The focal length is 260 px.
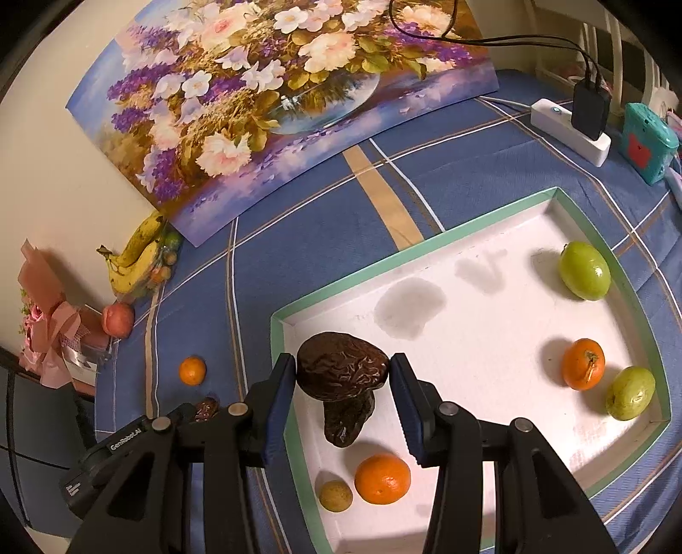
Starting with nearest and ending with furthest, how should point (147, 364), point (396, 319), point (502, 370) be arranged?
point (502, 370)
point (396, 319)
point (147, 364)

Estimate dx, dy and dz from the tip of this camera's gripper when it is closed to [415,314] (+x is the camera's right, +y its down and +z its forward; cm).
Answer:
(6.0, -1.9, 7.5)

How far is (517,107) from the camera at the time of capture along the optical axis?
0.802ft

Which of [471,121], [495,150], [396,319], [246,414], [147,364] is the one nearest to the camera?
[246,414]

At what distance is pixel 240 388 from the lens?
0.249 m

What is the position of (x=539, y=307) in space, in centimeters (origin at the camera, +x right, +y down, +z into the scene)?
(15.5, 1.2, 16.0)

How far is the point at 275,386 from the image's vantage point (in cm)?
8.5

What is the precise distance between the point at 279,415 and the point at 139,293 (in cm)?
51.5

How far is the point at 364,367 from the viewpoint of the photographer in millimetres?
111

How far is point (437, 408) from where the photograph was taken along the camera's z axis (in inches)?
2.84

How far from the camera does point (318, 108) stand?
0.941 ft

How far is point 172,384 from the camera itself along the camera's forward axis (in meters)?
0.300

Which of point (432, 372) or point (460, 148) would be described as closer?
point (432, 372)

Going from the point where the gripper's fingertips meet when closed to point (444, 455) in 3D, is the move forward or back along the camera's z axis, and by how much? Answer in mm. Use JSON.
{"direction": "back", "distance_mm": 70}

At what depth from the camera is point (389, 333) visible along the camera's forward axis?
0.207 metres

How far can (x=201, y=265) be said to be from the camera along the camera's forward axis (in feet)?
1.221

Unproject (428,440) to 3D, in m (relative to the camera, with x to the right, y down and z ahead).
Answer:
(0.026, 0.043, 0.065)

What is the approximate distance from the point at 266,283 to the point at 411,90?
0.329 meters

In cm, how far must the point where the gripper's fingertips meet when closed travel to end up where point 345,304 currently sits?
10.8

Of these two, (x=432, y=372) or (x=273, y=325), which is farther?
(x=273, y=325)

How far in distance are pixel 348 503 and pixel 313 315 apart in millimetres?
166

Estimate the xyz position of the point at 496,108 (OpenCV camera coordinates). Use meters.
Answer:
(0.228, -0.267, 0.258)

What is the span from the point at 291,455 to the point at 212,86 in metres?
0.419

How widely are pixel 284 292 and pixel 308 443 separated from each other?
0.502 ft

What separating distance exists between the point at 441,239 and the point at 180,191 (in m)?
0.372

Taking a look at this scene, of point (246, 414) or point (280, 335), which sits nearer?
point (246, 414)

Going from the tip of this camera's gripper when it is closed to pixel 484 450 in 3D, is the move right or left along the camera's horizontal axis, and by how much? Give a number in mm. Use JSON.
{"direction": "right", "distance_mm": 43}
